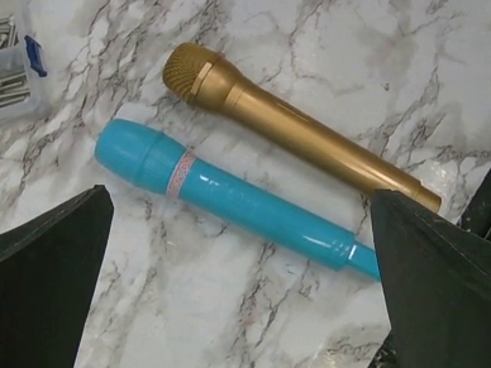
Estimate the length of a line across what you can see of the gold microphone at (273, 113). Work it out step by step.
True span: about 22.9 cm
Opposite edges: (169, 60), (439, 199)
Span in the image = sqrt((439 - 169)^2 + (199 - 60)^2) = 304 px
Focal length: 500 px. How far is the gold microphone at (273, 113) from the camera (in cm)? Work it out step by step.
Distance from the camera = focal length * true span / span in the image = 500 * 22.9 / 304 = 37.7 cm
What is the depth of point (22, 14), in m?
0.383
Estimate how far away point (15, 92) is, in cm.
39.4
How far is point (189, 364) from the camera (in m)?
0.362
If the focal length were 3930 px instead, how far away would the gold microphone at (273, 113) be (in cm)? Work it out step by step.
Distance from the camera = focal length * true span / span in the image = 3930 * 22.9 / 304 = 296.0 cm
